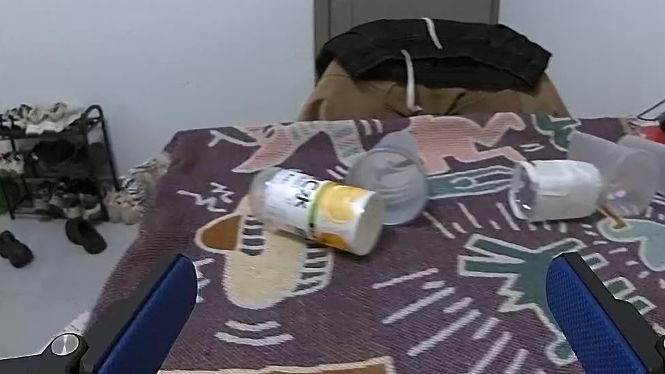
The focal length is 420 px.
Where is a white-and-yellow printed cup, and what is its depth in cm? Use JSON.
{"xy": [320, 209], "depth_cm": 38.1}
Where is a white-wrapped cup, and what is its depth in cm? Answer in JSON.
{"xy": [558, 191], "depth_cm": 41.9}
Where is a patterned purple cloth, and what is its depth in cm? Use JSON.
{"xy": [433, 326], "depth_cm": 30.5}
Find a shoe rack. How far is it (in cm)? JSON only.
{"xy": [46, 155], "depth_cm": 149.7}
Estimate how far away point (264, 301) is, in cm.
32.6
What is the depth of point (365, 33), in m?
0.86
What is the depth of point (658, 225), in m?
0.42
